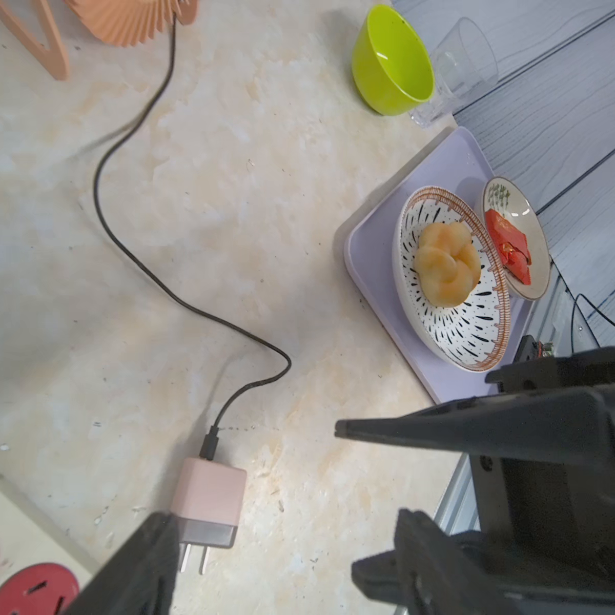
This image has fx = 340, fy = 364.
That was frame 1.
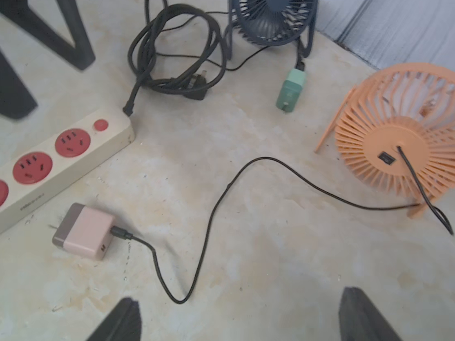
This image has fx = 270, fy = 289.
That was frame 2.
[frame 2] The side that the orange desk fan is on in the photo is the right.
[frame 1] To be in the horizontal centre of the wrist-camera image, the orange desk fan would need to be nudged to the right.
